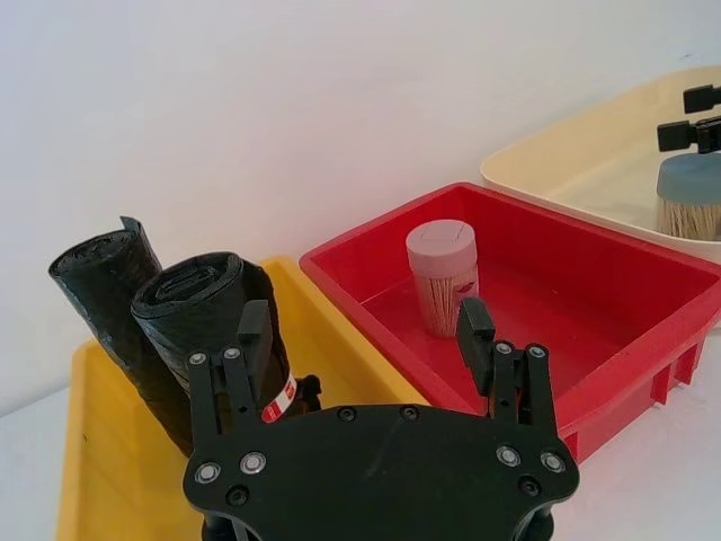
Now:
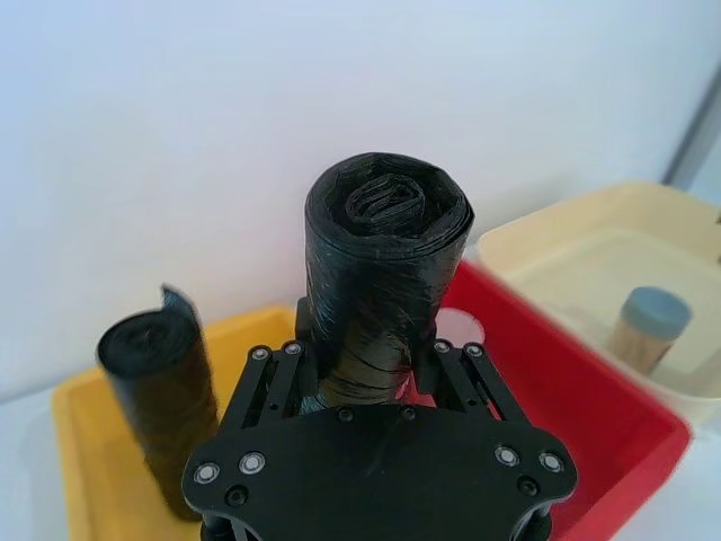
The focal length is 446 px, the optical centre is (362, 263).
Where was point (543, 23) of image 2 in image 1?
out of view
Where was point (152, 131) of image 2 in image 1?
[113, 132]
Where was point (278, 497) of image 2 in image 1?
on the gripper
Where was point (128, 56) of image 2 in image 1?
[76, 71]
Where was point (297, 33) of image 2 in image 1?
[221, 22]
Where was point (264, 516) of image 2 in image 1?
on the gripper
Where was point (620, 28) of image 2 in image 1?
out of view
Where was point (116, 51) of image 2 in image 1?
[64, 68]
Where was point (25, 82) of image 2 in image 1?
out of view
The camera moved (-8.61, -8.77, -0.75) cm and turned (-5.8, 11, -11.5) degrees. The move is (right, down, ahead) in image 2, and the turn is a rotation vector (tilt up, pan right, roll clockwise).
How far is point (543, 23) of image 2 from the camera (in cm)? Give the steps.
In image 1: out of view, so can't triangulate
Estimated depth ≈ 42.3 cm
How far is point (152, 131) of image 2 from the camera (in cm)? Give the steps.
In image 1: (113, 132)
Lens distortion: small
Corrected for the turn = (113, 132) rotated by (5.8, -11, 11.5) degrees = (15, -7)
Shift in y = -7 − 131 = -138 px
Pixels from centre = -7 − 263 = -270 px
Depth = (focal length × move down − pixels from centre × move ahead) ÷ shift = (446 × (-8.77) − (-270) × (-0.75)) ÷ (-138) = (-3911.42 − 202.5) ÷ (-138) = -4113.92 ÷ (-138) = 29.8 cm
